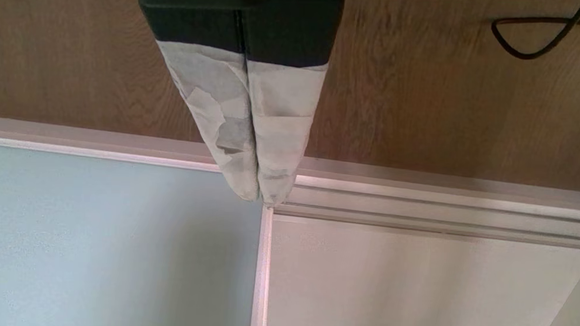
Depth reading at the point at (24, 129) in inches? 27.6 inches
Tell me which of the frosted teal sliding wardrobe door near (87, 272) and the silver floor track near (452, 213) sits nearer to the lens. the frosted teal sliding wardrobe door
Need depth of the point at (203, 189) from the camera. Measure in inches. 23.9 inches
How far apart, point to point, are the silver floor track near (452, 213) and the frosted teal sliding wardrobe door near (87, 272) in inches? 24.1 inches
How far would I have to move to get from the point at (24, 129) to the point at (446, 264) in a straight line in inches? 33.5 inches
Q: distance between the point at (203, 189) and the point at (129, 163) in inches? 5.9 inches
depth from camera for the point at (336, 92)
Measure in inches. 27.2 inches
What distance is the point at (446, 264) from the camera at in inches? 30.0 inches
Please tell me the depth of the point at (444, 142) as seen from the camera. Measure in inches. 28.7 inches
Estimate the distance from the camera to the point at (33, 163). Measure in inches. 24.3 inches
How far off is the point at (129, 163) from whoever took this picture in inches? 25.8 inches
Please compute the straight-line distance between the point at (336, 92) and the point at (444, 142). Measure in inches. 9.3 inches
